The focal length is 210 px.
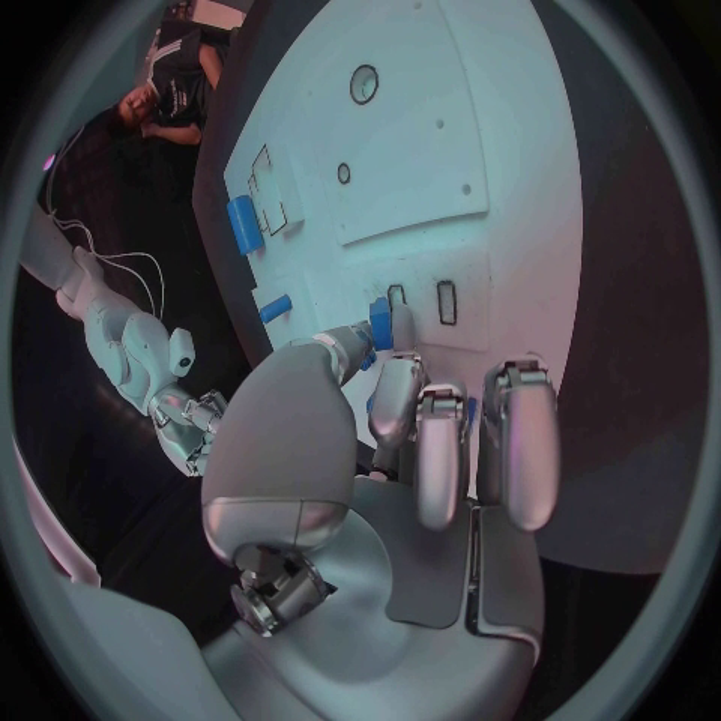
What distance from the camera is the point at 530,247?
0.081 m

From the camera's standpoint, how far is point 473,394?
0.145 meters

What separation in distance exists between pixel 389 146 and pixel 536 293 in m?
0.110

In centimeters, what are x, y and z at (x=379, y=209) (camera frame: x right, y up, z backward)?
(0.9, 8.0, -12.0)

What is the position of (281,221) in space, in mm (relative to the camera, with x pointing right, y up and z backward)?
(-78, 105, -164)

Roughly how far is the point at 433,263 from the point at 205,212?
54.5cm

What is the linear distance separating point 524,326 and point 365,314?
12.1cm

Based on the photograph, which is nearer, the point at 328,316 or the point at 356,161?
the point at 356,161

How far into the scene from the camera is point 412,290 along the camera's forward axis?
134mm

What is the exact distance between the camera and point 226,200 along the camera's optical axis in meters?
0.270

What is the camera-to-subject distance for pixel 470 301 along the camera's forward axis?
0.366 feet

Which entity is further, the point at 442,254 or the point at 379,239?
the point at 379,239

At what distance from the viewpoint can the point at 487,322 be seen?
4.37 inches

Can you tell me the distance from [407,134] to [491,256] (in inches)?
2.91

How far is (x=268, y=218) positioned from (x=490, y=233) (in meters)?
0.201

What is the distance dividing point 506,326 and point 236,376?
1.134 metres

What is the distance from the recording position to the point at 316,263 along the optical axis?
192 mm

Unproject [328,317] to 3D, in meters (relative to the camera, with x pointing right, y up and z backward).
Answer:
(-0.040, 0.038, -0.219)

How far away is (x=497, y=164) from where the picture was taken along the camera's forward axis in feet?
0.239

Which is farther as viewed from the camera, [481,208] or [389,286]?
[389,286]

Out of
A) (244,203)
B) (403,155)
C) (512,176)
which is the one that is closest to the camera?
(512,176)

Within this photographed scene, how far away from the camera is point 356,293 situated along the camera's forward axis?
169 millimetres

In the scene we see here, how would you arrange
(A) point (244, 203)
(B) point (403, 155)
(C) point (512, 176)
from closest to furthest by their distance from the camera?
1. (C) point (512, 176)
2. (B) point (403, 155)
3. (A) point (244, 203)
